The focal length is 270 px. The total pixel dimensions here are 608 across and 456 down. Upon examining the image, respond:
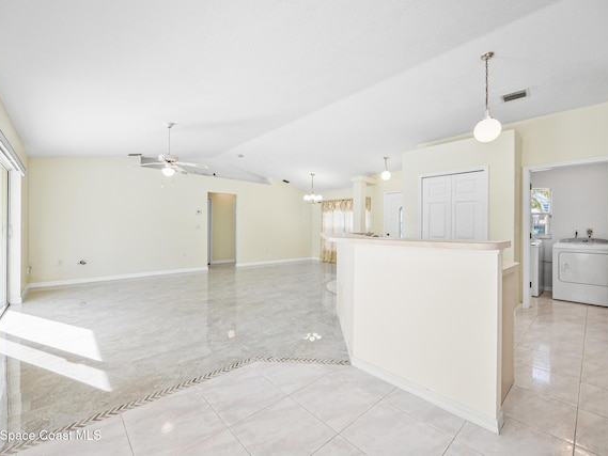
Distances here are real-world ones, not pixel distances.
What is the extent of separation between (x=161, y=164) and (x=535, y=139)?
7.27 metres

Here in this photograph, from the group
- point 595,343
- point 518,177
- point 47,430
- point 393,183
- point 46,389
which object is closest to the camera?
point 47,430

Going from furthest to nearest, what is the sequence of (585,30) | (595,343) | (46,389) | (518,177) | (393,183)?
(393,183), (518,177), (595,343), (585,30), (46,389)

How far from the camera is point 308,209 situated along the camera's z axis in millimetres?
9889

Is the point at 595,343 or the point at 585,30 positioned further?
the point at 595,343

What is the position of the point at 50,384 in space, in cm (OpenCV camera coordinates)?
(-191, 118, 202)

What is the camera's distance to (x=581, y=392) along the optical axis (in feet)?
6.54

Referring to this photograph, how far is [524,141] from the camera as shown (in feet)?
13.7

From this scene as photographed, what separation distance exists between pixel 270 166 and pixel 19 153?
491 cm

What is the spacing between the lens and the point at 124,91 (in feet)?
9.78

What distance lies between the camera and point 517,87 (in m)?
3.30

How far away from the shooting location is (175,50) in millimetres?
2363

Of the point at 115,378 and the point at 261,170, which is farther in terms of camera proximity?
the point at 261,170

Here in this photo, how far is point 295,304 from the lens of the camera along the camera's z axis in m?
4.18

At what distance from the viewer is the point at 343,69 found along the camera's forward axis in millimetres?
2953

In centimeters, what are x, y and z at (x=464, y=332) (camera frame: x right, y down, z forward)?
(99, 65, 171)

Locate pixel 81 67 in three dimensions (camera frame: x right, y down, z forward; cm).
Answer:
(-205, -147, 247)

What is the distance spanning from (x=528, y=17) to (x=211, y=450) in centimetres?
382

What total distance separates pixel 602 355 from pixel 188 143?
650 centimetres

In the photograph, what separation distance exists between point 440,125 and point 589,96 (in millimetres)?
1638

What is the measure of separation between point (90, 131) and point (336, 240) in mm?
4223

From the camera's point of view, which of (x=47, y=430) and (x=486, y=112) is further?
(x=486, y=112)

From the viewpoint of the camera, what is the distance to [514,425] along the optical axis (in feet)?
5.43
